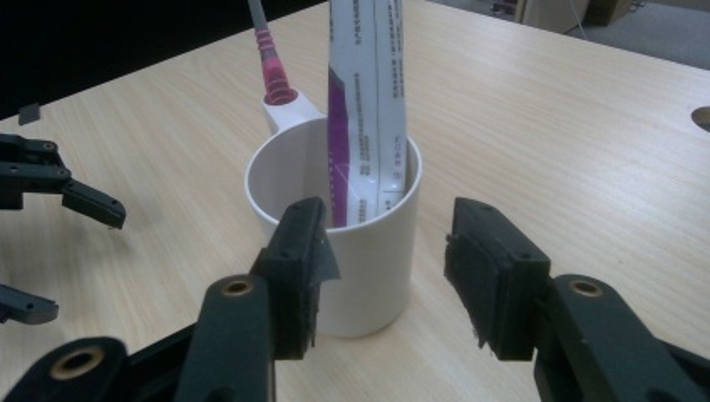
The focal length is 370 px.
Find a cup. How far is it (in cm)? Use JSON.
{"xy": [364, 298], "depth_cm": 17.2}
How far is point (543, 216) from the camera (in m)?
0.251
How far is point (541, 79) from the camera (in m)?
0.373
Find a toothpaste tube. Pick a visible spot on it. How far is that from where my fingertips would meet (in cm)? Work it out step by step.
Where the fingertips would meet: at (383, 222), depth: about 11.2 cm
Toothpaste tube: at (365, 79), depth: about 14.8 cm
Forward = object depth - fingertip depth = 14.8 - 11.2 = 3.6 cm
Right of the fingertips: about -0.4 cm
Down from the fingertips: about -5.6 cm
Total distance = sqrt(forward^2 + right^2 + down^2) = sqrt(3.6^2 + (-0.4)^2 + (-5.6)^2) = 6.7 cm
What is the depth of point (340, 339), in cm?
20.3
